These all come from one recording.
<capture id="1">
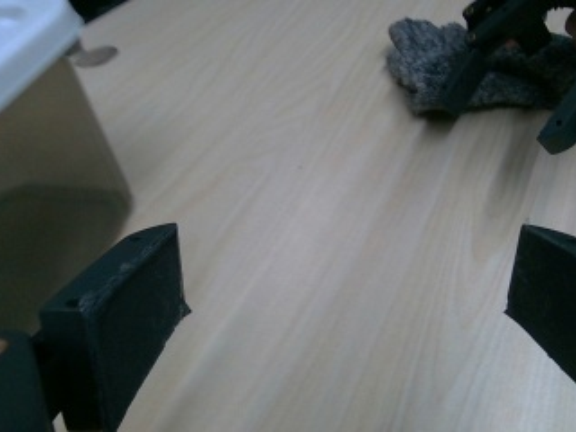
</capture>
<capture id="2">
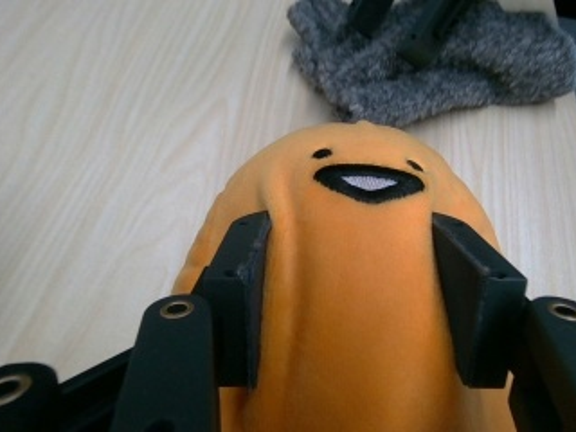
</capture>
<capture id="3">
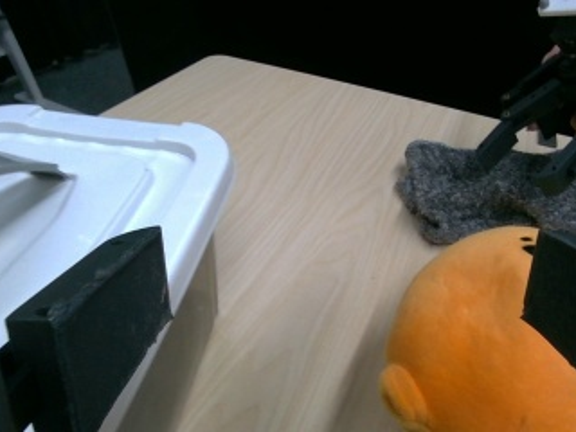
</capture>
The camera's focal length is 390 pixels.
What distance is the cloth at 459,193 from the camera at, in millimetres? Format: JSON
{"answer_mm": 331}
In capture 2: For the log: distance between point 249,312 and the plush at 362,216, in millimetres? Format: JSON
{"answer_mm": 35}
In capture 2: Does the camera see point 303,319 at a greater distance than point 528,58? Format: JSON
{"answer": false}
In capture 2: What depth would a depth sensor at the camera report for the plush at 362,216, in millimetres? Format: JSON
{"answer_mm": 92}
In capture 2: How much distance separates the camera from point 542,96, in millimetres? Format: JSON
{"answer_mm": 240}
